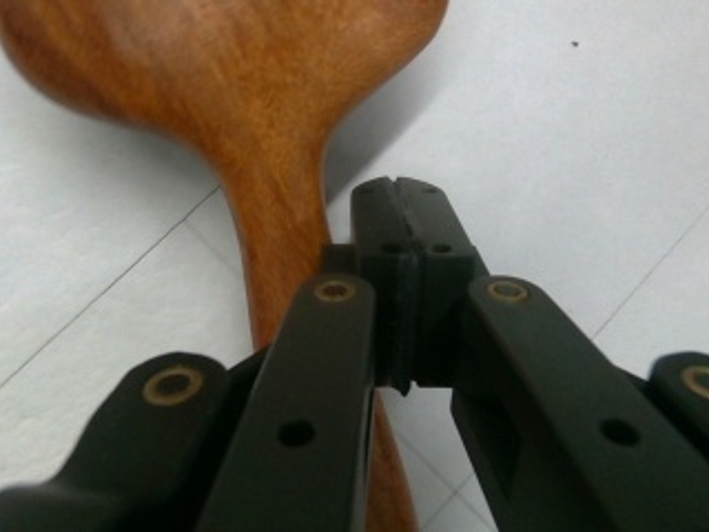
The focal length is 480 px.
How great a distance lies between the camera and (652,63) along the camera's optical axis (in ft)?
0.420

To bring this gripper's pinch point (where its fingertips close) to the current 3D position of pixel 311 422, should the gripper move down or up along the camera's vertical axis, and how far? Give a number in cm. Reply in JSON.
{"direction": "down", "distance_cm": 2.2}

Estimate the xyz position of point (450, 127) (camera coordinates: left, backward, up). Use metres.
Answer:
(-0.024, -0.121, 0.035)

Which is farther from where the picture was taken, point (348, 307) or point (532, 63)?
point (532, 63)

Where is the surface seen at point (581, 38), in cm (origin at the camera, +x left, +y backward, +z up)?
(-6.0, -12.6, 6.0)

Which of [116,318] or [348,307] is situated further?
[116,318]

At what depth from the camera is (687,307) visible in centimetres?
12.7

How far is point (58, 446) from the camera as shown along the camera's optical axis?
107mm

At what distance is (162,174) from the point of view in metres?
0.112

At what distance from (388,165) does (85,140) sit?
7.1cm

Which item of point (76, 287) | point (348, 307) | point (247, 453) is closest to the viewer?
point (247, 453)

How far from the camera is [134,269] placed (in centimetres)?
11.1

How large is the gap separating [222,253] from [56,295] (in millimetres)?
38

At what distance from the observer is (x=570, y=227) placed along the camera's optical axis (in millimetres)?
124

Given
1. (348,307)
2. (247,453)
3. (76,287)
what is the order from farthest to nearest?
(76,287), (348,307), (247,453)

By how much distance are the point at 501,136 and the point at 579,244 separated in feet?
0.114

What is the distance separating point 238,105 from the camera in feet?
0.275

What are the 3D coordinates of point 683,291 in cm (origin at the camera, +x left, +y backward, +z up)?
(-8.9, -12.7, -0.7)

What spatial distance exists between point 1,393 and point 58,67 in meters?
0.073

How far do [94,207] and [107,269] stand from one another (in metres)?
0.014

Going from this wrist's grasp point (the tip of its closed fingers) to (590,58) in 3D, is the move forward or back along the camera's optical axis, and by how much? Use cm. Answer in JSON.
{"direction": "forward", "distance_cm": 1.8}

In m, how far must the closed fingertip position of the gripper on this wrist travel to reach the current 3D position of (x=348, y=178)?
0.021

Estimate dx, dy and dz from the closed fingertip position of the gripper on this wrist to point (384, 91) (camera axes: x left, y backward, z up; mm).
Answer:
(-1, -11, 39)

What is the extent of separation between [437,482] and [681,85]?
4.88 inches

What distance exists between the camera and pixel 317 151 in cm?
9.1

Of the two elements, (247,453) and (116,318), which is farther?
(116,318)

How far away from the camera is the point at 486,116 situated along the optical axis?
122mm
